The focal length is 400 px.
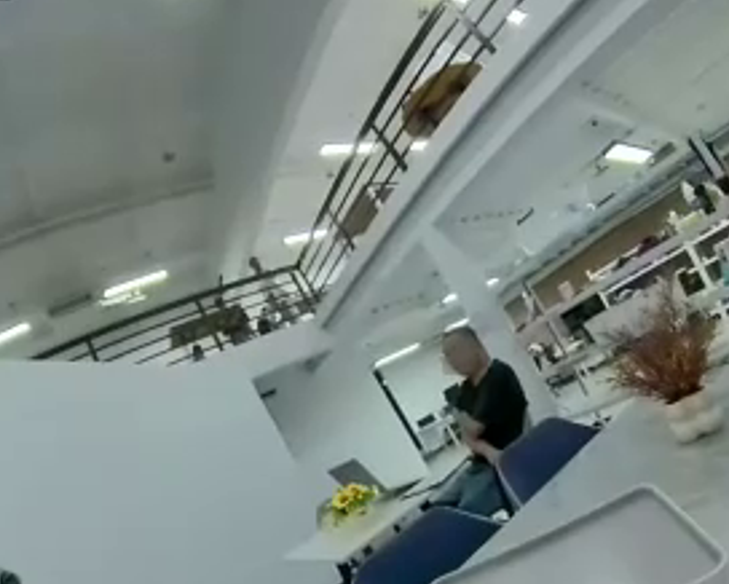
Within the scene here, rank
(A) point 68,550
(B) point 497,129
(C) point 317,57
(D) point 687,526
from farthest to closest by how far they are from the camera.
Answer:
(C) point 317,57, (B) point 497,129, (A) point 68,550, (D) point 687,526

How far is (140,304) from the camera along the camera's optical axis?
6.913m

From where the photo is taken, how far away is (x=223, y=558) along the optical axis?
2.356 meters

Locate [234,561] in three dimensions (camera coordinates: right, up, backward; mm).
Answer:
(-985, -1830, -2377)

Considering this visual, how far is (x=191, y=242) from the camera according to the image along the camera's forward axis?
7057 mm

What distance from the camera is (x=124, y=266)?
6.533 metres

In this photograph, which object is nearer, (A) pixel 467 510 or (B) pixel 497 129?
(A) pixel 467 510

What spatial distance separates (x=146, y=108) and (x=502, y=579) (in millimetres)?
6022

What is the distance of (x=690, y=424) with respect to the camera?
0.536 meters

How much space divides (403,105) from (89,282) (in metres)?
5.555

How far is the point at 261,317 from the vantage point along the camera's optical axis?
533.8 centimetres

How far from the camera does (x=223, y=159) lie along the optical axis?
6053 millimetres

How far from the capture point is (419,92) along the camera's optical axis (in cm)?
368.9

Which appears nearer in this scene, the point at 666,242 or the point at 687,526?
the point at 687,526

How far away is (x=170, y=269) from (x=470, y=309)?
18.967 feet

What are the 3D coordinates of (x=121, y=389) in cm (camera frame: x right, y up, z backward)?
(-181.0, -61.8, -275.0)

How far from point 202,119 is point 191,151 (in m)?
0.519

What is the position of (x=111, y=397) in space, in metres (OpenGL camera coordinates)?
(-1.861, -0.656, -2.671)

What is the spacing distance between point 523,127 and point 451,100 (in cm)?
102.6

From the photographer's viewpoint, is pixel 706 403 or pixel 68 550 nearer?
pixel 706 403

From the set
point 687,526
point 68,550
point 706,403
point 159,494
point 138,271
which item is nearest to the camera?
point 687,526

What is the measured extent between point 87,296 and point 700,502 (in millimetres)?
7998

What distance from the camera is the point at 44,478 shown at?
2102 millimetres
